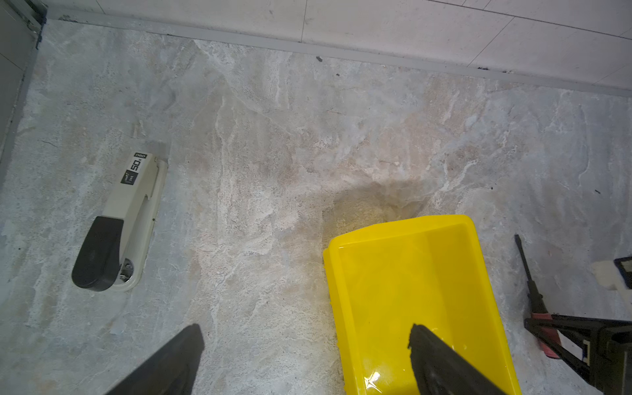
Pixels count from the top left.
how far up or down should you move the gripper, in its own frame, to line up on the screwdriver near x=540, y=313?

0.189m down

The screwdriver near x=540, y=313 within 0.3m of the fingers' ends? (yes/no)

no

